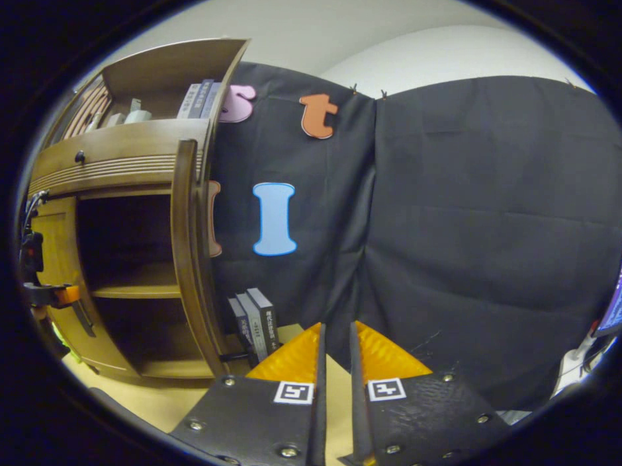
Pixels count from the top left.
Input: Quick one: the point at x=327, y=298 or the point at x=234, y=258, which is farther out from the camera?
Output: The point at x=327, y=298.
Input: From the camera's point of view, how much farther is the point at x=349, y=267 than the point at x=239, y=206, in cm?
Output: 23.9 cm.
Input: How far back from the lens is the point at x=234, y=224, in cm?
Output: 76.7 cm.
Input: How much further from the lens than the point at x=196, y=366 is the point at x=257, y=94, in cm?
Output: 32.9 cm.
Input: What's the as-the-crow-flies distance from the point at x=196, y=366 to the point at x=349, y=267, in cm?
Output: 82.0 cm.
